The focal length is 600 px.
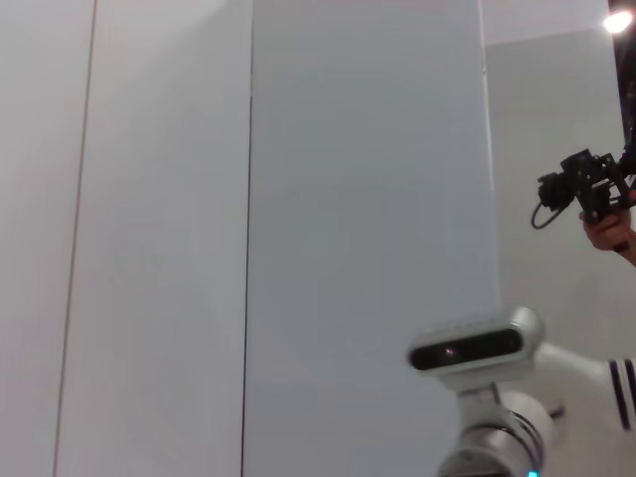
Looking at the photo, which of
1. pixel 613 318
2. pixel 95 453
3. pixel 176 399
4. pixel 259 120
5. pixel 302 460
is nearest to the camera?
pixel 95 453

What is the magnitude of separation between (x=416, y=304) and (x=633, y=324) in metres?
1.187

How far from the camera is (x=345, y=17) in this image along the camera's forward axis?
1.053m

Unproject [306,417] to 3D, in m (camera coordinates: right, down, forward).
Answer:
(-0.007, 0.268, 0.920)

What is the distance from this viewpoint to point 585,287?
6.051 feet

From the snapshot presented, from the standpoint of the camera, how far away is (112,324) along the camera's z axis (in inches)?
26.17

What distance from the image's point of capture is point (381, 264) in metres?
0.948

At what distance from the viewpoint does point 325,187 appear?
996 millimetres

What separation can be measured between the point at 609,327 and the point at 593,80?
775mm

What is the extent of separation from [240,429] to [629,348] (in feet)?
4.411

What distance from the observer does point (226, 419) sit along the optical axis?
88.9 centimetres

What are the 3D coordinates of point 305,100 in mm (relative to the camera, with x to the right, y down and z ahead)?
(-10, -241, 1037)

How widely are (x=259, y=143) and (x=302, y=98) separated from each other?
0.348ft

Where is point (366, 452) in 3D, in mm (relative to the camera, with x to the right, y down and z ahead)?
(80, 309, 889)

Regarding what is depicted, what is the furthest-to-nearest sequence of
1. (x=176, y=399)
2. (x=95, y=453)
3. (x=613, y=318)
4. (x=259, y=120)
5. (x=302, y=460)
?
(x=613, y=318) > (x=259, y=120) > (x=302, y=460) > (x=176, y=399) > (x=95, y=453)

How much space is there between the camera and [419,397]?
89.2 centimetres

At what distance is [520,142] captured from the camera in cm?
196.2

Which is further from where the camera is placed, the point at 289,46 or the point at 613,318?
the point at 613,318

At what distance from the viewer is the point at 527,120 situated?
1968 mm

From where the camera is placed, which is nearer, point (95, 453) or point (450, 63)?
point (95, 453)

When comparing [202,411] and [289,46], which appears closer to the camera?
[202,411]

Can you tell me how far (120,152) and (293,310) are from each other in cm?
38.8

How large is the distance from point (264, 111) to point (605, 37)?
143.0cm
